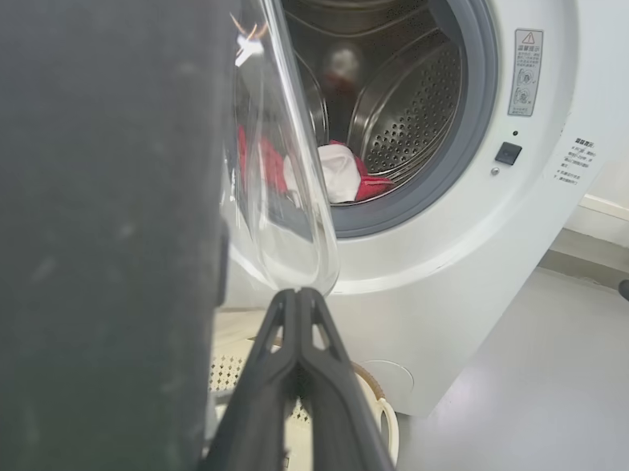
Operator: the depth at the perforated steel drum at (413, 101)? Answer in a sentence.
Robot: From the lens, the perforated steel drum at (413, 101) is about 739 mm away.
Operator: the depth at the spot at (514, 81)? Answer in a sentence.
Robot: From the lens, the spot at (514, 81) is about 404 mm away.
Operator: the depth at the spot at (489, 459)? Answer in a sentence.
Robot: From the lens, the spot at (489, 459) is about 632 mm away.
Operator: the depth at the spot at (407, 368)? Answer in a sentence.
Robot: From the lens, the spot at (407, 368) is about 581 mm away.
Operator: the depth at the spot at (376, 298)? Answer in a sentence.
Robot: From the lens, the spot at (376, 298) is about 521 mm away.
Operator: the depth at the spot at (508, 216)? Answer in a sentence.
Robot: From the lens, the spot at (508, 216) is about 454 mm away.
